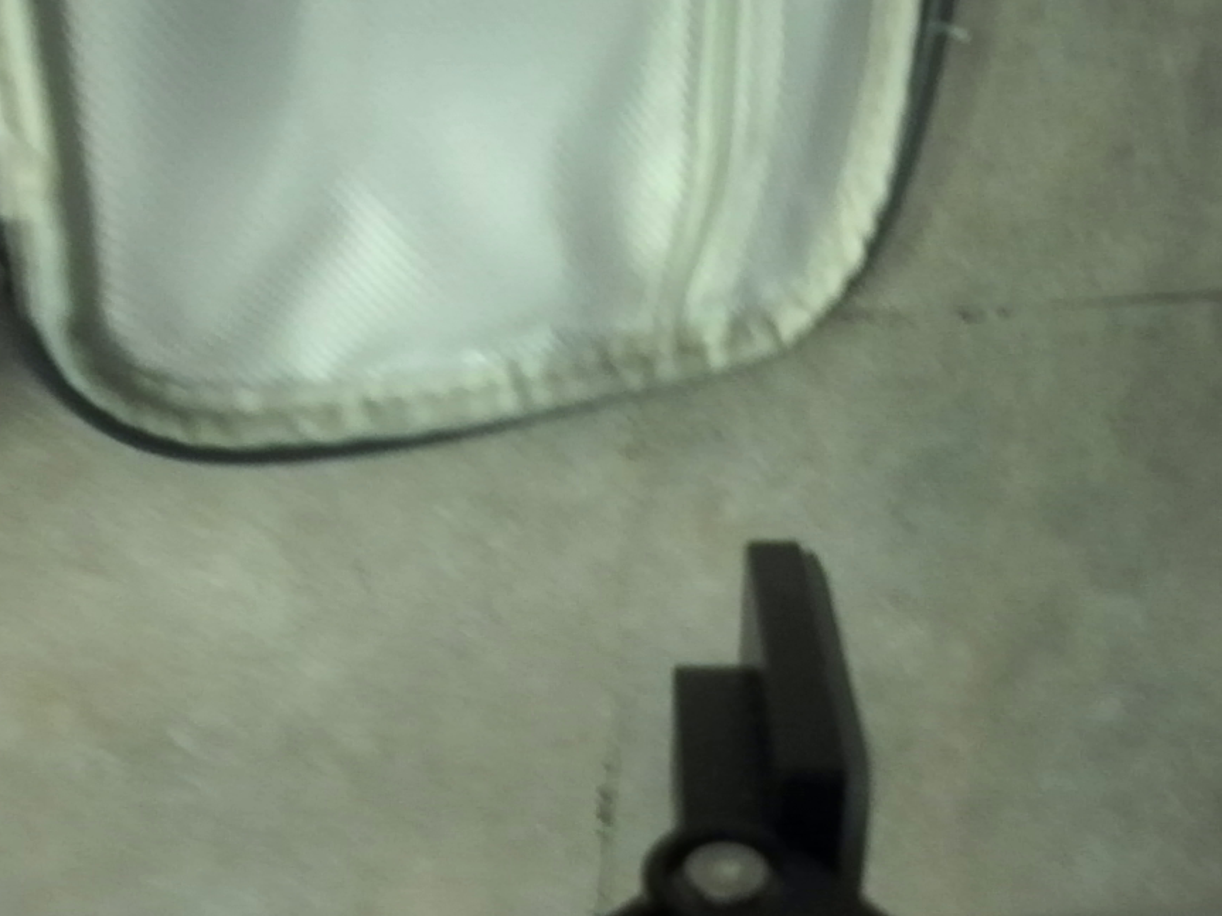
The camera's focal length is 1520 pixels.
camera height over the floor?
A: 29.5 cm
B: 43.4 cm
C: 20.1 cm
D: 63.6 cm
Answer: A
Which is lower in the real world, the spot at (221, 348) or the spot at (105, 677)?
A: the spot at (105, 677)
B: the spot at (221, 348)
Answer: A
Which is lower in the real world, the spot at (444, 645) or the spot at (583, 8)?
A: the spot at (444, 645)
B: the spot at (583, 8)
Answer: A
